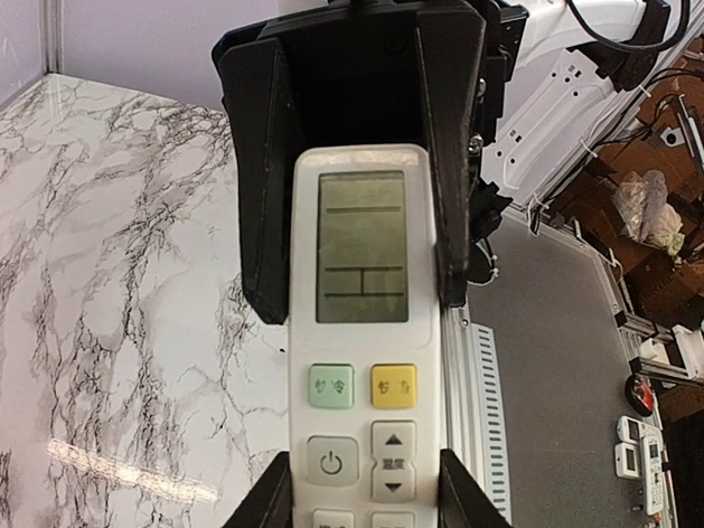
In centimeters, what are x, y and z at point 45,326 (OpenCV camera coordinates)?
(-30.1, 5.9, 28.3)

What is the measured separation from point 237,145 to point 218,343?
30.2 centimetres

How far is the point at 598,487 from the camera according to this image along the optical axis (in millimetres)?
394

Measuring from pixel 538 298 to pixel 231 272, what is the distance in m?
0.485

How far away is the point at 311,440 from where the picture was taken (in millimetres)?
79

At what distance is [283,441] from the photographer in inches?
12.46

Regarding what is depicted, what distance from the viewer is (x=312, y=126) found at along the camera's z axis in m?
0.129

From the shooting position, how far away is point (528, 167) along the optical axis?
1.271ft

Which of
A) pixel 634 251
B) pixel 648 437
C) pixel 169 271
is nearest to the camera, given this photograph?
pixel 169 271

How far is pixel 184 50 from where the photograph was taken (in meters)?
0.532

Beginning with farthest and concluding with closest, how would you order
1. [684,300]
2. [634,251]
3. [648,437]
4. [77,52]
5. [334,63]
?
1. [684,300]
2. [634,251]
3. [77,52]
4. [648,437]
5. [334,63]

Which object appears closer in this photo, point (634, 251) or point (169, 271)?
point (169, 271)

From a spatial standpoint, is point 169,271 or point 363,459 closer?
point 363,459

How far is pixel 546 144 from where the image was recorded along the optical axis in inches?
14.55

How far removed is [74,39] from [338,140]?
736mm

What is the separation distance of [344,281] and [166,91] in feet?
2.240

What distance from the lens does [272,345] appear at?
372 mm

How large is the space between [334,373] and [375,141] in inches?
3.48

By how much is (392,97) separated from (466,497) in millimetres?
119

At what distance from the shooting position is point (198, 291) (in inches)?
14.77

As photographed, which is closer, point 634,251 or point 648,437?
point 648,437

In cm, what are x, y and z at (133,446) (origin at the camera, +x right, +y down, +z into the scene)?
(-18.8, 15.5, 26.1)

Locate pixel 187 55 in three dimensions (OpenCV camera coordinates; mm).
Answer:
(-282, -356, 538)
